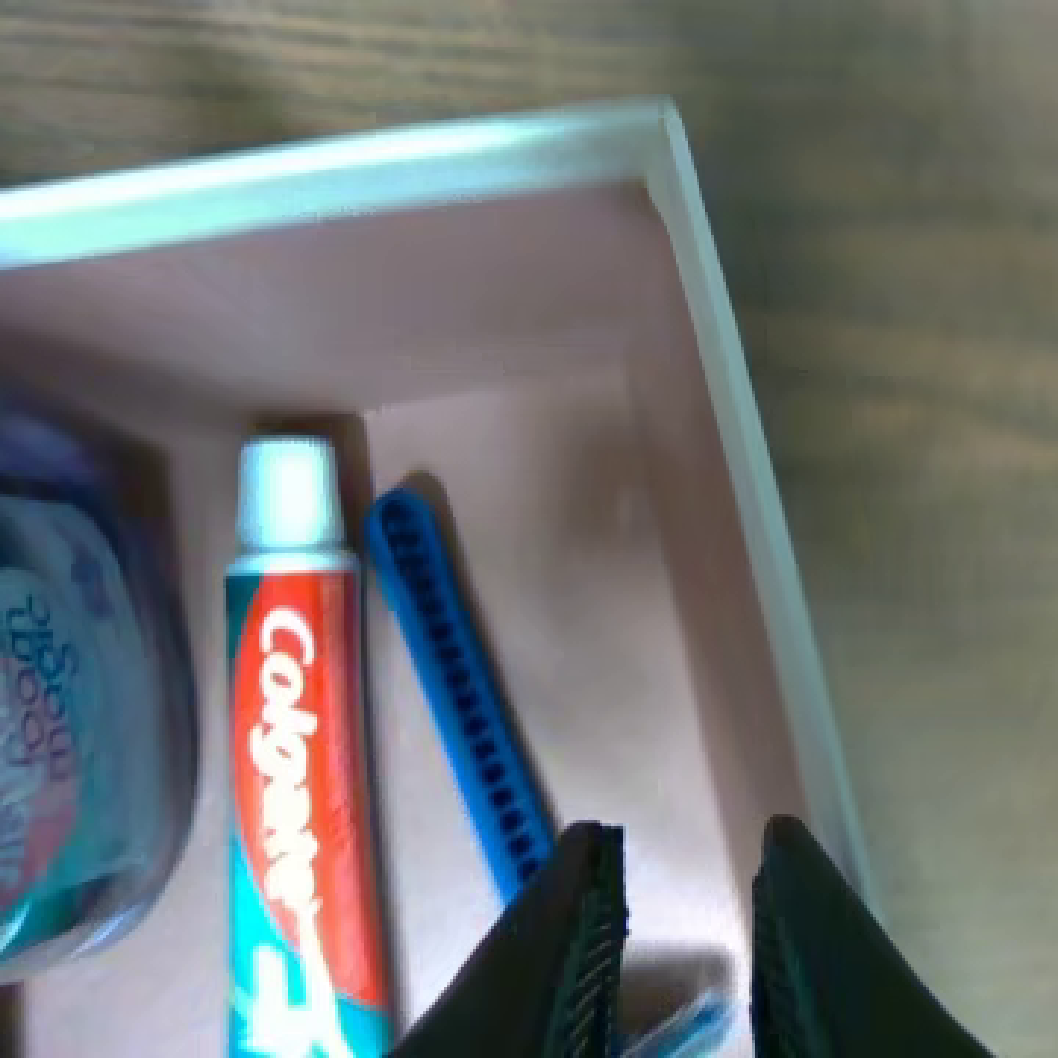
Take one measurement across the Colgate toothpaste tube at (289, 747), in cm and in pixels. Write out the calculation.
Actual size ≈ 2.0 cm
Opposite edges: (234, 748), (363, 747)
Size in the image = √((363 − 234)² + (748 − 747)²) = 129 px
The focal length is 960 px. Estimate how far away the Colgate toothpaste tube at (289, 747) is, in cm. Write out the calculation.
Distance from the camera = focal length × actual size / size in the image = 960 × 2.0 / 129 = 14.9 cm
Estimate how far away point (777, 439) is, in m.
0.19
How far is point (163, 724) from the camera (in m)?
0.16
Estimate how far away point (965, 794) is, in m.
0.18
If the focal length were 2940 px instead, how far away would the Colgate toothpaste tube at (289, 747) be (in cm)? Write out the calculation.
Distance from the camera = focal length × actual size / size in the image = 2940 × 2.0 / 129 = 45.6 cm
